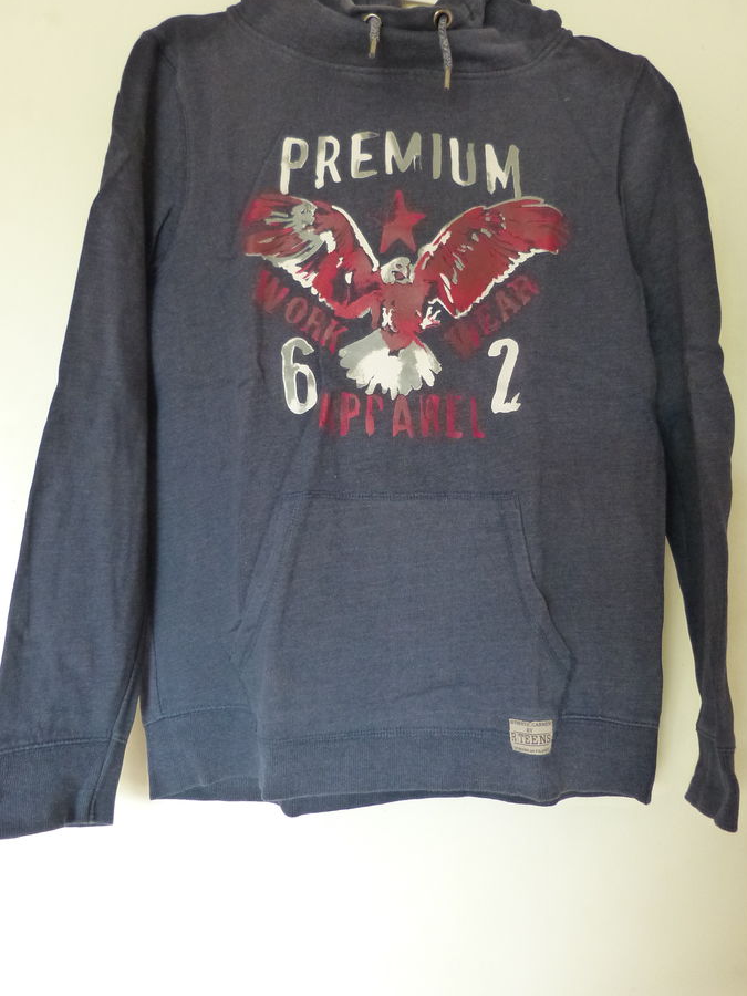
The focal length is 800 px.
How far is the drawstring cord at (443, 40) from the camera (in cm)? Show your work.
Opposite edges: (368, 51), (451, 51)
Actual span ≈ 7.6 cm
Span in the image = 451 − 368 = 83 px
Distance from the camera = focal length × actual span / span in the image = 800 × 7.6 / 83 = 73.3 cm
